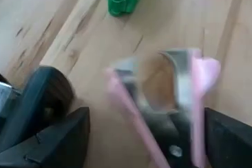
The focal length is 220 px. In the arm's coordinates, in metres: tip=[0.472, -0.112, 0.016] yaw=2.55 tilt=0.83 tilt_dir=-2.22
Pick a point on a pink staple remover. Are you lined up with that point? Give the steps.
Pink staple remover: at (167, 114)
Where the gripper would land if lowered vertically: (144, 121)
Gap right in the picture ~ 0.010 m
Gap up in the picture ~ 0.001 m
Picture right, in the arm's axes = (cos(yaw), sin(yaw)) = (cos(2.55), sin(2.55)) = (-0.830, 0.558)
Picture up, in the arm's axes = (-sin(yaw), cos(yaw)) = (-0.558, -0.830)
Move = gap right * picture right + gap up * picture up = 0.010 * (-0.830, 0.558) + 0.001 * (-0.558, -0.830) = (-0.009, 0.005) m
Goal = tip + move = (0.472, -0.112) + (-0.009, 0.005) = (0.463, -0.107) m
Length of the move = sqrt((-0.009)**2 + 0.005**2) = 0.010 m
Lined up (within 0.02 m)? 0.010 < 0.02, so yes
